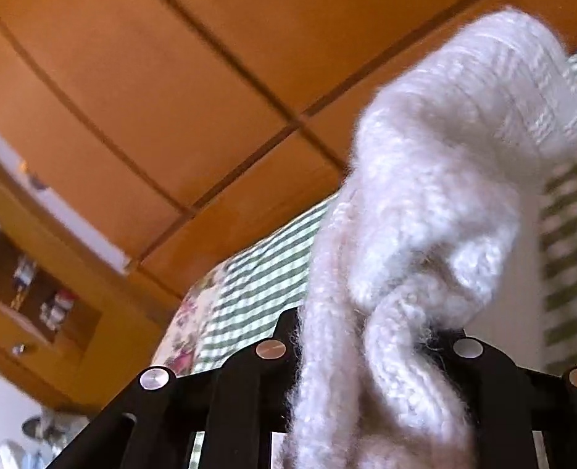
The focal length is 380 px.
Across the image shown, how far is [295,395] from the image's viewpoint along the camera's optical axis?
3.13 inches

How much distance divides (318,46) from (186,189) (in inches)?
17.39

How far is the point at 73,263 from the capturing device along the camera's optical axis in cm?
211.2

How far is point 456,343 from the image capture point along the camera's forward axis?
8.3cm

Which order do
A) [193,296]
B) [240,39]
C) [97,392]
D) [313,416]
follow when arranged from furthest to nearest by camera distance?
[97,392] → [193,296] → [240,39] → [313,416]

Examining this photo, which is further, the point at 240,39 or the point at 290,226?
the point at 290,226

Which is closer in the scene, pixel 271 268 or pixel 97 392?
pixel 271 268

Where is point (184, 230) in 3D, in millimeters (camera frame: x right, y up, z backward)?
(-262, 5, -932)

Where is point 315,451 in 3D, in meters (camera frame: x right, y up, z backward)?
(0.003, -0.043, -0.067)

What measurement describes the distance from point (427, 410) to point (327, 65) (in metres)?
0.553

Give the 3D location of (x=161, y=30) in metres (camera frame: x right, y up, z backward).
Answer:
(-0.230, 0.326, -0.550)

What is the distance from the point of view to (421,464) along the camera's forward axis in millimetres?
62

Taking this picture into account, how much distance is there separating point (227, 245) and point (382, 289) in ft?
2.792

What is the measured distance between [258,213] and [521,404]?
769 mm

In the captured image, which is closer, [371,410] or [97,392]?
[371,410]

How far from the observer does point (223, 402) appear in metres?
0.072

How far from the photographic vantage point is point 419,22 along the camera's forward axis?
1.466 feet

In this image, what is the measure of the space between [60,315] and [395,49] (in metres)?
3.063

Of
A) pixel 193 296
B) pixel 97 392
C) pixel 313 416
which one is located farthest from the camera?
pixel 97 392

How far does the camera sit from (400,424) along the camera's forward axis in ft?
0.231

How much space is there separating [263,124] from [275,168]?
9.6 cm

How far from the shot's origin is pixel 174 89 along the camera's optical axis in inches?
24.93

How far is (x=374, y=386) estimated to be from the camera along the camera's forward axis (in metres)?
0.078
